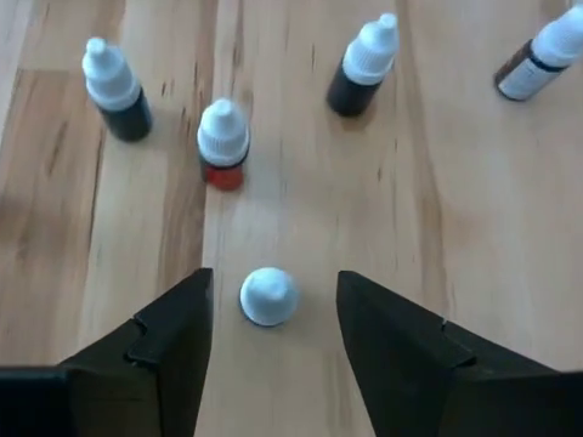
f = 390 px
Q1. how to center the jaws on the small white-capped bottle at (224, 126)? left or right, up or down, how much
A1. Correction is 0.018 meters left and 0.041 meters up.

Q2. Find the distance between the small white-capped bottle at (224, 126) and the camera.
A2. Depth: 0.124 meters.

